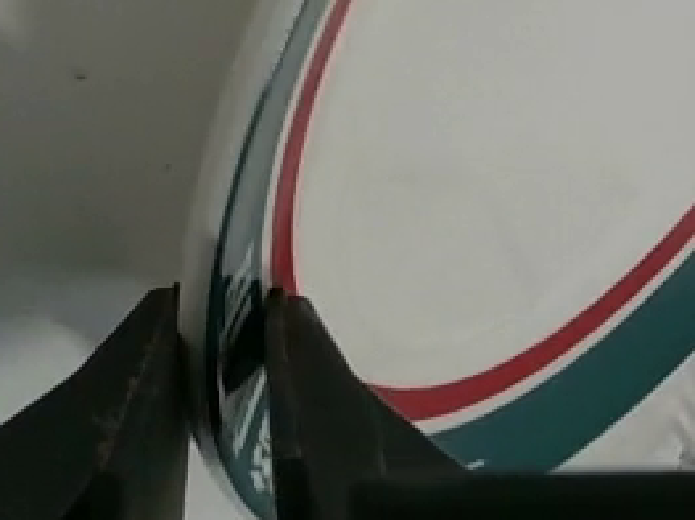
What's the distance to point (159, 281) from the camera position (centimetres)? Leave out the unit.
15.3

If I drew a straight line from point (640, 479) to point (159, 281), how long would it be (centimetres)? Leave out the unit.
12.3

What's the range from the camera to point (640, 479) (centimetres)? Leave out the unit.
3.6

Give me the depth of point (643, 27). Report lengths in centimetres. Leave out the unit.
20.1

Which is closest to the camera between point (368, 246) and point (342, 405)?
point (342, 405)

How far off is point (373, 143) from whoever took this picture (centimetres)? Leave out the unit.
16.8

